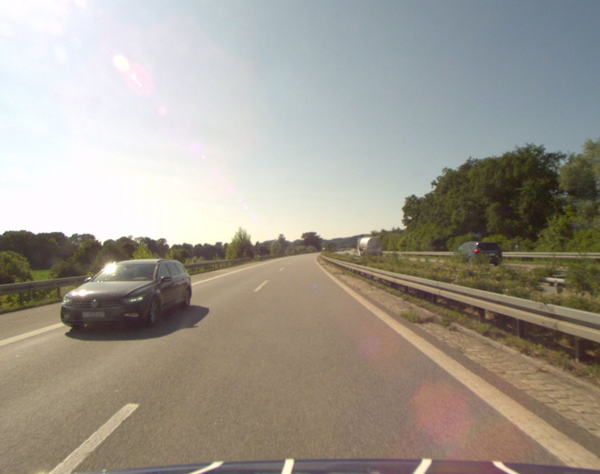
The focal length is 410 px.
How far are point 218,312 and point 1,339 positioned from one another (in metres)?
5.01

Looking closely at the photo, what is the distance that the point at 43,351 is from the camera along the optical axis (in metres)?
6.98

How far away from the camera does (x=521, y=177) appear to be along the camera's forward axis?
54.1 metres

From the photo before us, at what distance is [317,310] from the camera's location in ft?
37.0

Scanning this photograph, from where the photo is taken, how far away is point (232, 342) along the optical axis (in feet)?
24.5

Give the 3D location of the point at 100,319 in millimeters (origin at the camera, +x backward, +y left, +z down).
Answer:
(-7882, 3960, 1644)

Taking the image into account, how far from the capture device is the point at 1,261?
256ft

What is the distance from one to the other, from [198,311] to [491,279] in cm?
767

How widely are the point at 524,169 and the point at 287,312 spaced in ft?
168

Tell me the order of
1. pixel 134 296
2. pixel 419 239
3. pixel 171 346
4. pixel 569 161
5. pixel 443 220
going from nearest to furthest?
pixel 171 346 < pixel 134 296 < pixel 569 161 < pixel 419 239 < pixel 443 220

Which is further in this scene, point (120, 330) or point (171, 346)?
point (120, 330)

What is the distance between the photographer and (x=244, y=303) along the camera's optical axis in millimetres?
12992

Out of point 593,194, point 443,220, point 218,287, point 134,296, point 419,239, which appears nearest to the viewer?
point 134,296

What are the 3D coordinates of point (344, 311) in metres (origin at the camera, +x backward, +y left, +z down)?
(-10.99, -1.21, 2.05)

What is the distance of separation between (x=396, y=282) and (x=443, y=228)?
58304mm

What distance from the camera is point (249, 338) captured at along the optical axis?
7783 mm

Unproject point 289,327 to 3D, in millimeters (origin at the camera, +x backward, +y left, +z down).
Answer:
(-8817, 237, 2000)

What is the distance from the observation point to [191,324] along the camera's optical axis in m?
9.36

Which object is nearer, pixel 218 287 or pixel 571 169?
pixel 218 287

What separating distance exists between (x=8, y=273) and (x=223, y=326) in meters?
88.7

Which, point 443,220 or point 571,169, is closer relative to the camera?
point 571,169

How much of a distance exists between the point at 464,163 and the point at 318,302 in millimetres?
63952

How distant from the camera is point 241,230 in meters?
75.6
